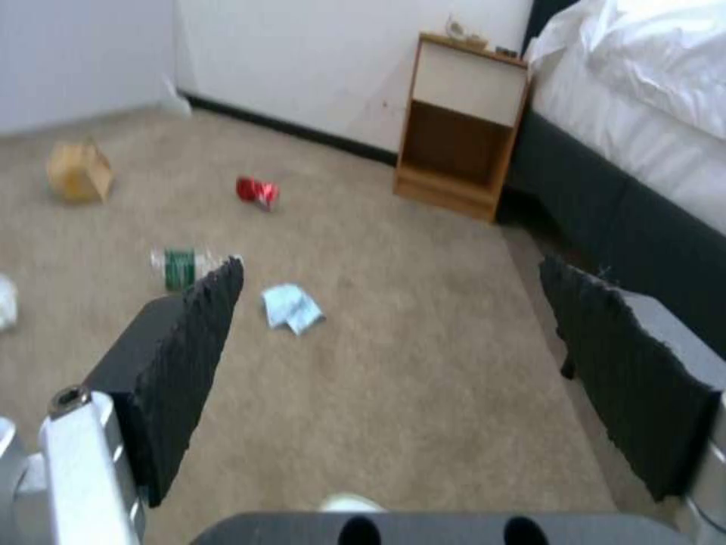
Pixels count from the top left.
Question: Which of point column 226, row 388 or point column 549, row 161 is the shorter distance from the camera?
Answer: point column 226, row 388

Question: How far off is point column 577, row 131 from whoever took this picture, in cm?
Answer: 91.4 cm

Question: Estimate how far from the lens point column 674, row 292 is. Measure in cm.
Answer: 55.1 cm

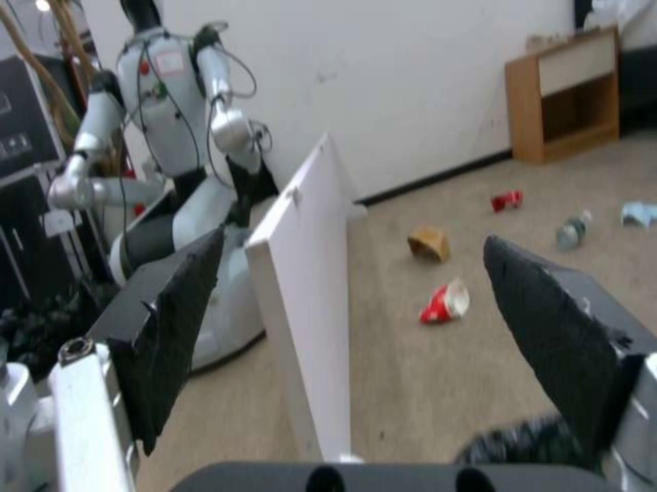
Question: Which of point column 120, row 119 or point column 340, row 372 is the shorter distance from the camera?
Answer: point column 340, row 372

Question: How far off is point column 325, row 125 from whoever took this picture, in cm?
Answer: 203.1 cm

Question: Estimate how far from the lens point column 98, row 186 is. Measure in cm.
Answer: 115.8 cm

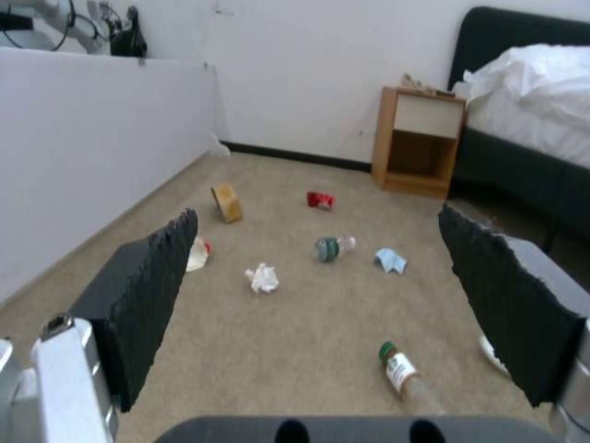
Question: Which of point column 217, row 45 or point column 17, row 39 is the shorter distance from the camera?
Answer: point column 17, row 39

Question: How far off is point column 532, row 23 from whoever took this picture, in cm?
Answer: 173.2 cm

Question: Estimate how far from the lens point column 378, row 241 is. Measure in cm.
Answer: 119.6 cm

